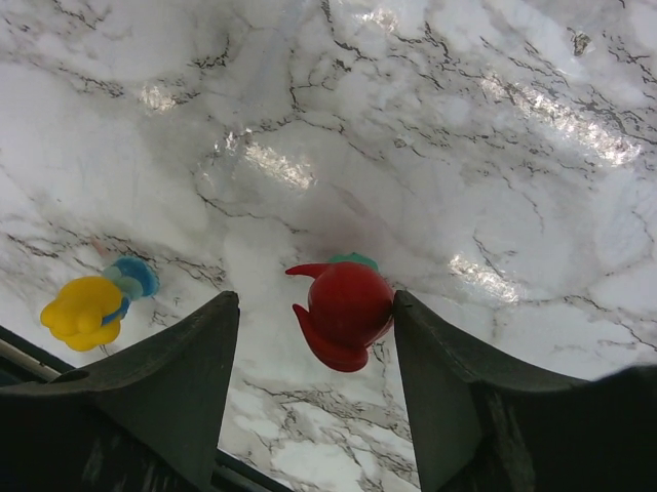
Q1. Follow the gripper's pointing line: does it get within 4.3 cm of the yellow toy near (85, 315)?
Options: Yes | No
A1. No

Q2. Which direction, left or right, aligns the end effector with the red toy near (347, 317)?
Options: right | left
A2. right

